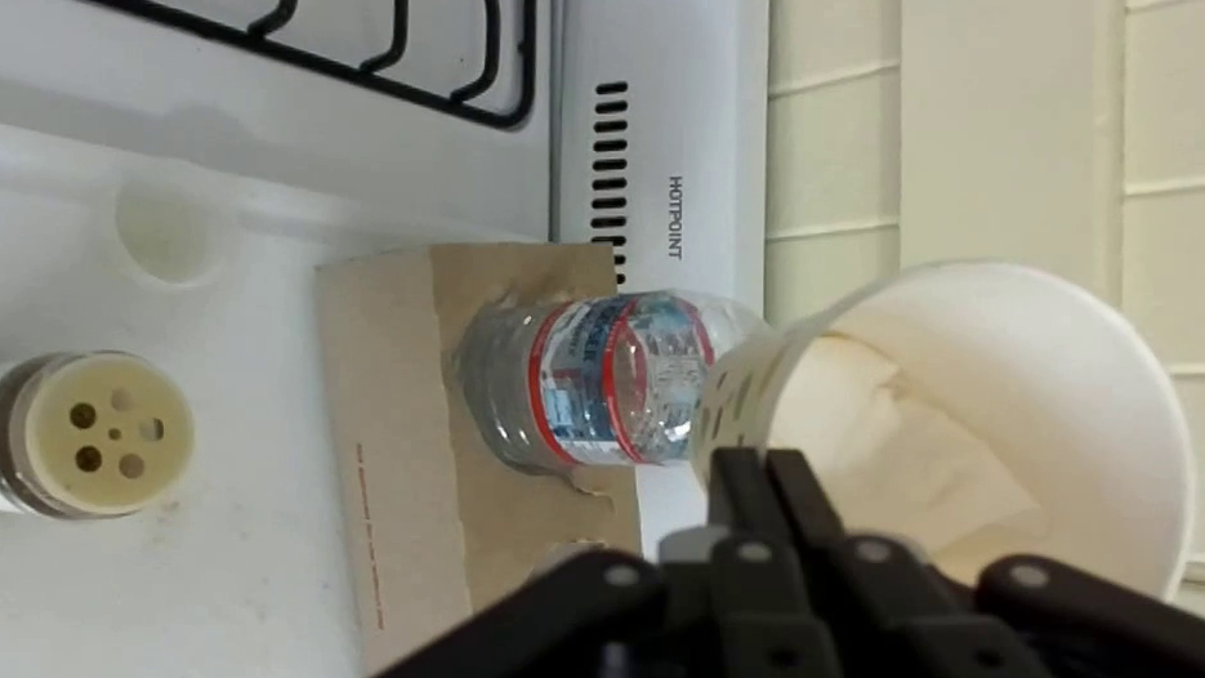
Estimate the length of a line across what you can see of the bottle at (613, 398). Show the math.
True size ≈ 6.0 cm
Endpoints: (606, 296), (618, 464)
Apparent size = sqrt((618 - 606)^2 + (464 - 296)^2) = 168 px
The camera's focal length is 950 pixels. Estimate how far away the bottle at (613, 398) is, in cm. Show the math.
Depth = focal length * true size / apparent size = 950 * 6.0 / 168 = 33.9 cm
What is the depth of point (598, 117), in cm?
53.9
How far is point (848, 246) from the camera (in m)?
0.506
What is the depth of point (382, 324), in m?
0.364
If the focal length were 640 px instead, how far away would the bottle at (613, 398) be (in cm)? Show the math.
Depth = focal length * true size / apparent size = 640 * 6.0 / 168 = 22.9 cm
